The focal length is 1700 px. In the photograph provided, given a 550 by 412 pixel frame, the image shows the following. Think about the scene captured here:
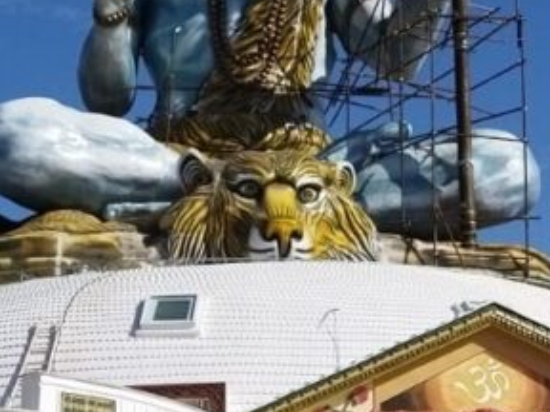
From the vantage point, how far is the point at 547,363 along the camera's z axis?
1461 centimetres

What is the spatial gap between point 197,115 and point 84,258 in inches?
157

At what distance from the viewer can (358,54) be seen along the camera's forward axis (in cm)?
2559

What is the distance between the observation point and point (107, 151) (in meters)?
21.8

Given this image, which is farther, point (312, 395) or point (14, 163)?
point (14, 163)

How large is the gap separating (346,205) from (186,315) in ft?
15.4

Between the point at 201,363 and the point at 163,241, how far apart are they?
18.1ft

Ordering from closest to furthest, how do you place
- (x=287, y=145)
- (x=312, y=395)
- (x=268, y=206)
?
(x=312, y=395) < (x=268, y=206) < (x=287, y=145)

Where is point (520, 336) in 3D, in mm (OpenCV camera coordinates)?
(2073, 1104, 14456)

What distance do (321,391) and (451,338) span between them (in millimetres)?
1232

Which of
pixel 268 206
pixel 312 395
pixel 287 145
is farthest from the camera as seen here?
pixel 287 145

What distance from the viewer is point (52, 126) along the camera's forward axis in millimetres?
21766

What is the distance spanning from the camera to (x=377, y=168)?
924 inches

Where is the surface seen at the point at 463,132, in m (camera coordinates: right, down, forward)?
(2.50, -0.98, 22.65)

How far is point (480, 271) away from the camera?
67.3 ft

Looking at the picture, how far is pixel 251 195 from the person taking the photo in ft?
64.8

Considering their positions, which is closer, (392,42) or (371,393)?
(371,393)

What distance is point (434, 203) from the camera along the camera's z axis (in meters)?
22.9

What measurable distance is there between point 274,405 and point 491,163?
10037 mm

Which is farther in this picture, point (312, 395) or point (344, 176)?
point (344, 176)

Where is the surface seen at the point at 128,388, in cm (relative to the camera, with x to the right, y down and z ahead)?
(-119, 149, 1390)

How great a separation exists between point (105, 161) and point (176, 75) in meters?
3.15

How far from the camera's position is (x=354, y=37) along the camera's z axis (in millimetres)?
25504
